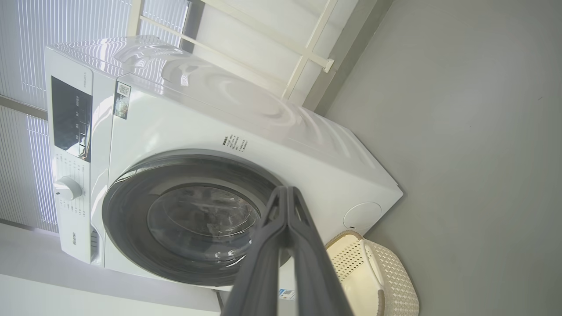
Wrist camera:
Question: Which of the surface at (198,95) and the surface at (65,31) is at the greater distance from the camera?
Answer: The surface at (65,31).

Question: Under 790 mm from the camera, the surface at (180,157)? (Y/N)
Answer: Y.

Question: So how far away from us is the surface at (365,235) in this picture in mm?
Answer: ~675 mm.

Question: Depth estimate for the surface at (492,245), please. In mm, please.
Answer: ~385 mm.

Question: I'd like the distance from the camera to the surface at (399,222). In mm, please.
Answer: ~587 mm.

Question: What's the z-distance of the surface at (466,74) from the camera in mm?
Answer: ~541 mm.

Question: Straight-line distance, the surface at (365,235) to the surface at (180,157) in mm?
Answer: ~573 mm.

